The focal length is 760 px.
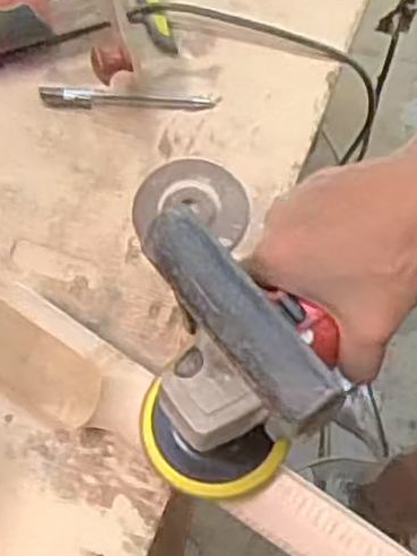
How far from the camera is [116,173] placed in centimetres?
60.7

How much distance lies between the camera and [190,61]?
2.089 ft

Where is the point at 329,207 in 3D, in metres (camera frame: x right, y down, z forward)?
(0.065, -0.038, 0.407)

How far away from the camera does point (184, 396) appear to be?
0.423 m

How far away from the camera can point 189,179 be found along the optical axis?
0.599m

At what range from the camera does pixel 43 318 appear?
1.695 feet

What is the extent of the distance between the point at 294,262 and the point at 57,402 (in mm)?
214

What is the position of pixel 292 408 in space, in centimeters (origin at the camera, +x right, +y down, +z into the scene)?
(3.7, 5.7, 33.4)

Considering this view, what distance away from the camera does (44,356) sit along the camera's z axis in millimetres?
517

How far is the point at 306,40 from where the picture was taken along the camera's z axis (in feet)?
2.068

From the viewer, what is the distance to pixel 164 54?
2.098 feet

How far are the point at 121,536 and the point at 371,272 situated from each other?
26.6 cm

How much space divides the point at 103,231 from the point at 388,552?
0.307 metres

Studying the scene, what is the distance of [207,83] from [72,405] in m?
0.287

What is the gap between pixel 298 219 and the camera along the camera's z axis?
413mm

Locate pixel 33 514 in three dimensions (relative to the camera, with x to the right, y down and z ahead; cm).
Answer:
(-12.1, 16.4, 52.9)
